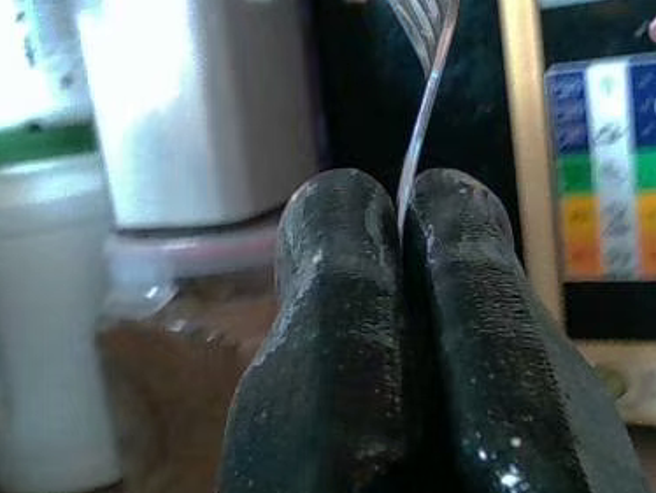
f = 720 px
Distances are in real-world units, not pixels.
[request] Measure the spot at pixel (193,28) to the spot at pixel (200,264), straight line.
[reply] My estimate is 4 inches.
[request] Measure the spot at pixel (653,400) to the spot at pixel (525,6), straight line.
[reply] My estimate is 8 inches.
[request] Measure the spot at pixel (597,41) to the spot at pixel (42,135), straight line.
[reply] My estimate is 11 inches.
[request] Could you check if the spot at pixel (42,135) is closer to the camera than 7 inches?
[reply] No
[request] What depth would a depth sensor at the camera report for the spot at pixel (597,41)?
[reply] Somewhere near 12 inches.
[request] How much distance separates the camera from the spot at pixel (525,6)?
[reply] Roughly 12 inches from the viewpoint.
